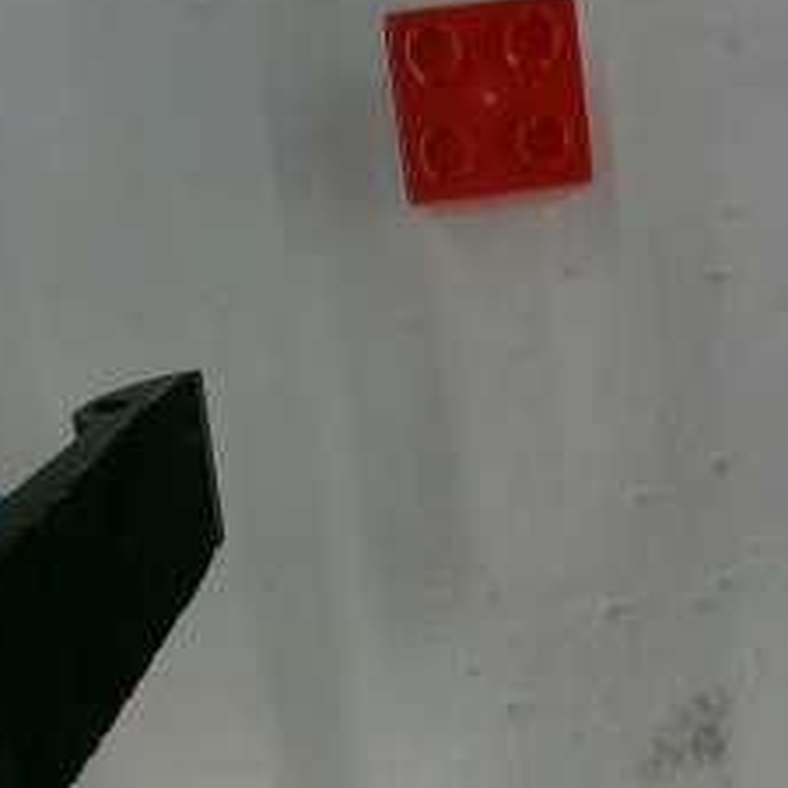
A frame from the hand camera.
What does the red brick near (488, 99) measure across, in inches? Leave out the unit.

1.2

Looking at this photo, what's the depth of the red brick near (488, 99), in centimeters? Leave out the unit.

12.0

